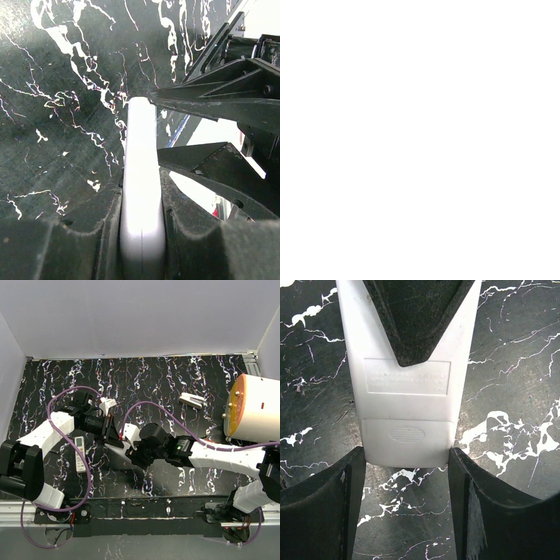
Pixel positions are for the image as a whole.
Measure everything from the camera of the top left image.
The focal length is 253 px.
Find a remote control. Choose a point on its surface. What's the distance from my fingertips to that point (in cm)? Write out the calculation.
Where the fingertips would meet: at (142, 172), depth: about 14.9 cm
Remote control: at (141, 152), depth: about 12.6 cm
Forward = object depth - fingertip depth = 12.6 - 14.9 = -2.3 cm
Right of the fingertips: about 0.0 cm
Down from the fingertips: about -1.3 cm
Distance = sqrt(forward^2 + right^2 + down^2) = sqrt((-2.3)^2 + 0.0^2 + (-1.3)^2) = 2.6 cm
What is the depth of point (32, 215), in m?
0.237
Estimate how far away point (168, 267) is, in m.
0.088
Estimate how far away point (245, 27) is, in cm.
56.0
